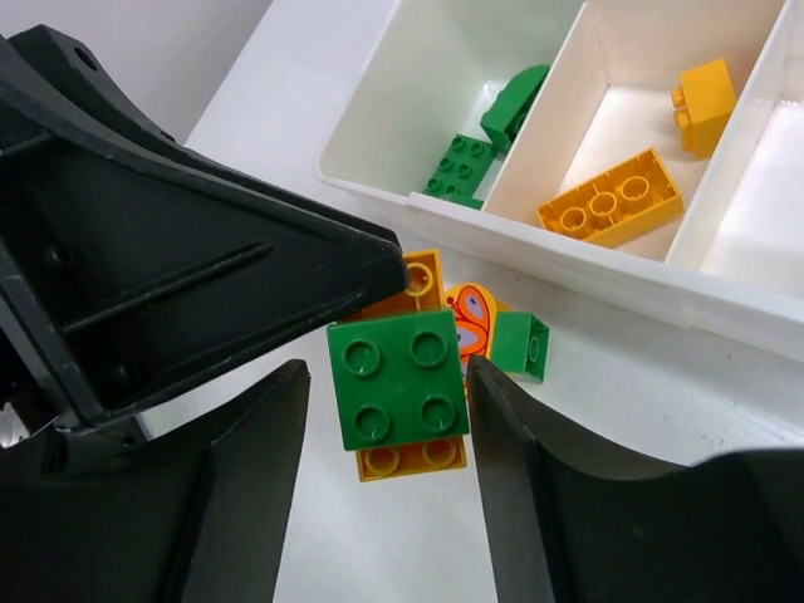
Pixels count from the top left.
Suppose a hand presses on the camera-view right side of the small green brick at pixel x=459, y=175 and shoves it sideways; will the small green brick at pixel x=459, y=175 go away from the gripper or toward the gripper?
Toward the gripper.
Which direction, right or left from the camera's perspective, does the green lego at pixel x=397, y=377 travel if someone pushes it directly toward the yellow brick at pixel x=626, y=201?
Right.
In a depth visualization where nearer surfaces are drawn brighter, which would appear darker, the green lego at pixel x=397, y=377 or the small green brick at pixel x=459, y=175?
The small green brick.
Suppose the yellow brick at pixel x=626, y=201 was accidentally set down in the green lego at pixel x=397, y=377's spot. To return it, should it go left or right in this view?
Right.
